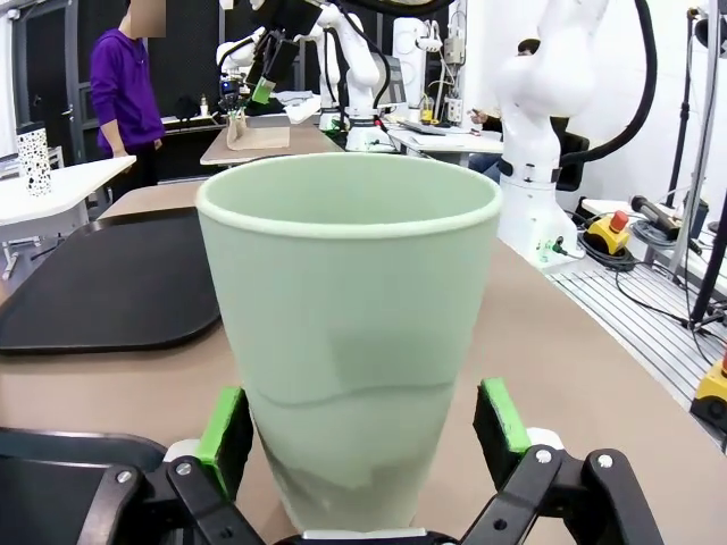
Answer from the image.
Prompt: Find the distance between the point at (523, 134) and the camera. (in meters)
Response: About 0.679 meters.

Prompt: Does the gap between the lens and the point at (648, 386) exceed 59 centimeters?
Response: No.

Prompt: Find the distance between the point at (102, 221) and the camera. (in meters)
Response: About 0.532 meters.

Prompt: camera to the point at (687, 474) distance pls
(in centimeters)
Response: About 17.5 centimeters.

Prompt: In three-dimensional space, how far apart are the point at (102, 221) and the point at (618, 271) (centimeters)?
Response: About 95.8 centimeters.

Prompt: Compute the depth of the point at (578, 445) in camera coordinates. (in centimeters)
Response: About 21.0 centimeters.

